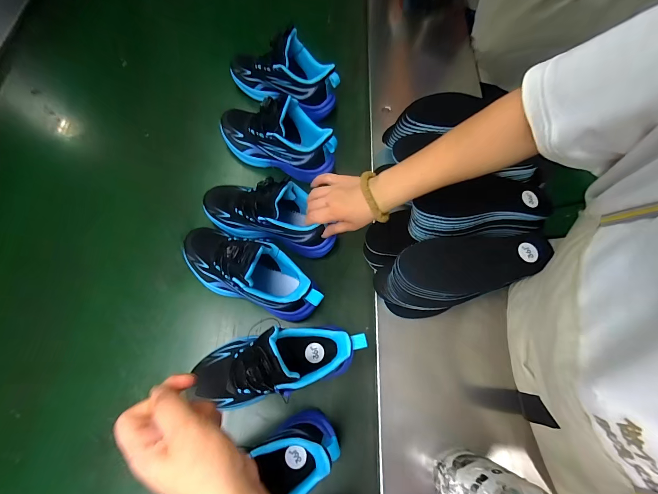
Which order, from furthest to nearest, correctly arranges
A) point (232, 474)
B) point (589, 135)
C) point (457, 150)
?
point (457, 150) → point (589, 135) → point (232, 474)

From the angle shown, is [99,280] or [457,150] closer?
[457,150]

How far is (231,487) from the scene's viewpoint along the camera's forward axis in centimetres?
18.9

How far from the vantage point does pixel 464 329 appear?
1.652ft

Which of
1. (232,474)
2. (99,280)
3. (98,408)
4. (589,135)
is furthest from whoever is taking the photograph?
(99,280)

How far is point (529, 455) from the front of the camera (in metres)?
0.403

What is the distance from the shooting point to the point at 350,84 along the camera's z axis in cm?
71.4

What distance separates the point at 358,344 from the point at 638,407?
240 mm

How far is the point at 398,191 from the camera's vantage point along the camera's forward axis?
0.382m

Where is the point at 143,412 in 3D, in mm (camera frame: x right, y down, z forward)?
(-135, 120, 219)

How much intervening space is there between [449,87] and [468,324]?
2.299 feet

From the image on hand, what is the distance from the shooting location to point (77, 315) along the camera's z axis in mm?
460

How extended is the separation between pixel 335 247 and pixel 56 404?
45.9 centimetres

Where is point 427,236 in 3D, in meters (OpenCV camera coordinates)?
(0.144, -0.015, 0.439)

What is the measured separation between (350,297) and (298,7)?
83.5 cm

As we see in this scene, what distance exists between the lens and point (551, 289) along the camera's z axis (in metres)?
0.263

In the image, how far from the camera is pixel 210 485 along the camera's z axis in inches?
7.33

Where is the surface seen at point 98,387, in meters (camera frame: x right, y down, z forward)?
(-0.333, 0.202, 0.437)

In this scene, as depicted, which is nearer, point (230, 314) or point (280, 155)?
point (230, 314)

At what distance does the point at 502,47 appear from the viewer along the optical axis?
23.47 inches

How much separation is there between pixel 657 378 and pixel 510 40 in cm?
64.2

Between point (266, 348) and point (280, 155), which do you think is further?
point (280, 155)

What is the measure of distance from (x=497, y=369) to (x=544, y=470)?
124 millimetres
